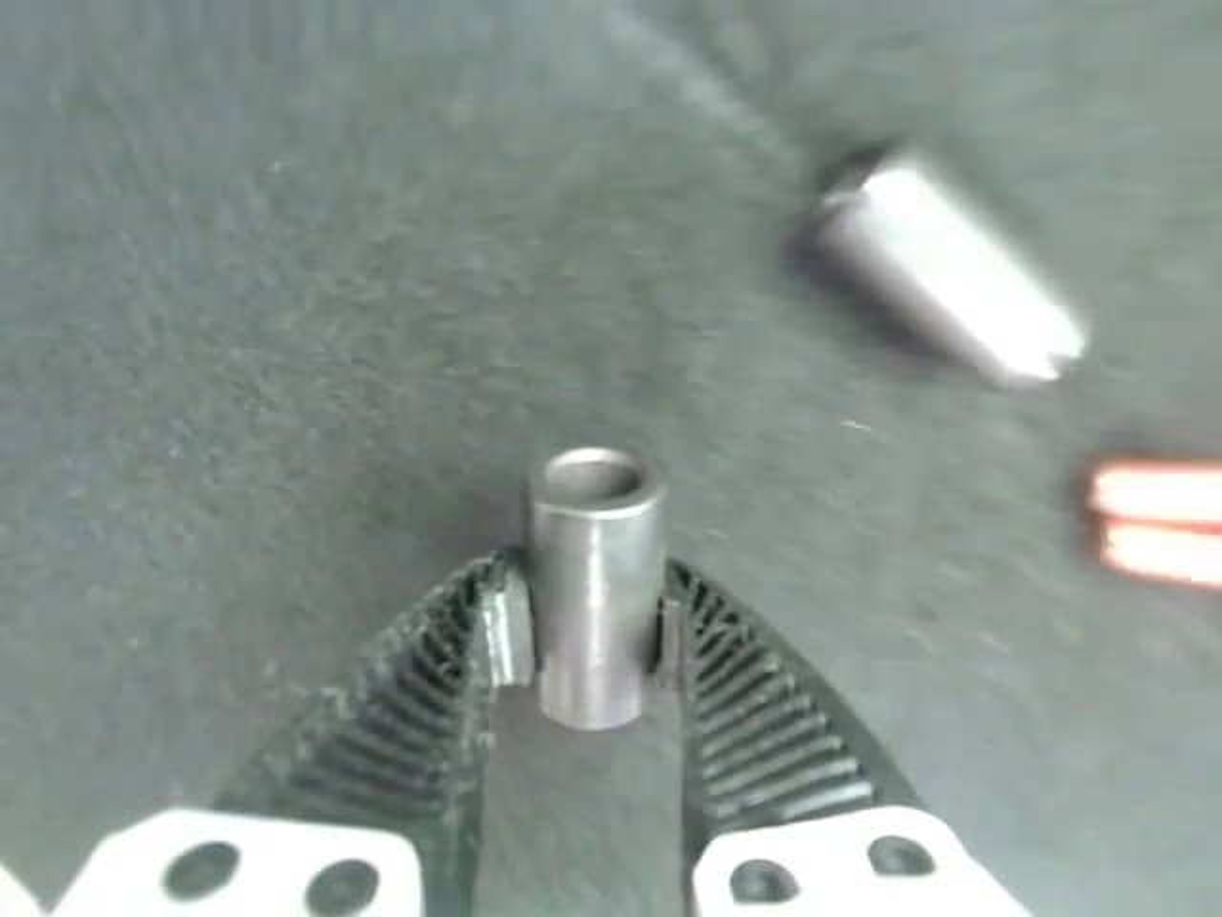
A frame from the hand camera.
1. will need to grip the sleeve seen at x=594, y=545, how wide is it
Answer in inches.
0.7 in, roughly.
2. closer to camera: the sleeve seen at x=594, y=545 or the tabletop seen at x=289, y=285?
The sleeve is nearer.
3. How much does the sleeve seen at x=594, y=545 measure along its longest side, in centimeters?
around 4.1 cm
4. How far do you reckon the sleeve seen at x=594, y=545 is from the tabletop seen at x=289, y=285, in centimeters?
It's about 7.2 cm.
